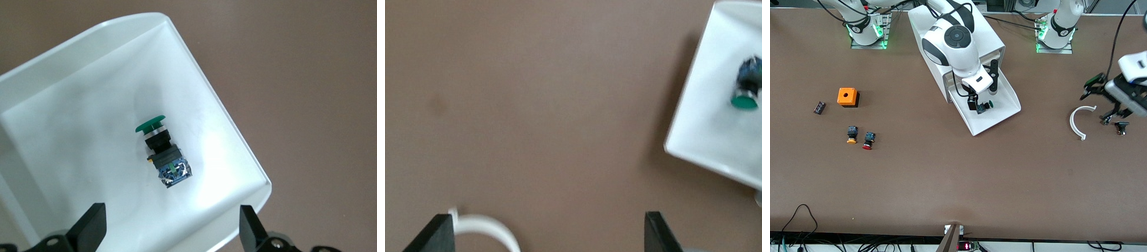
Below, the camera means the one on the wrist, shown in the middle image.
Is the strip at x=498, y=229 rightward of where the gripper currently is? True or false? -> false
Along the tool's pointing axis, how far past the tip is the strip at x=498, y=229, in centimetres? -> 31.9 centimetres
